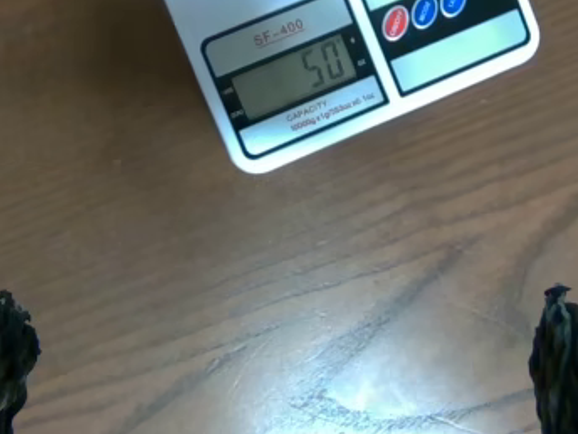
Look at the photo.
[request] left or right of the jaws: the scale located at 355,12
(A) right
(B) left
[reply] A
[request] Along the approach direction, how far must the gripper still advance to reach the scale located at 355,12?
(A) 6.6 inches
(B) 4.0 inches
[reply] A
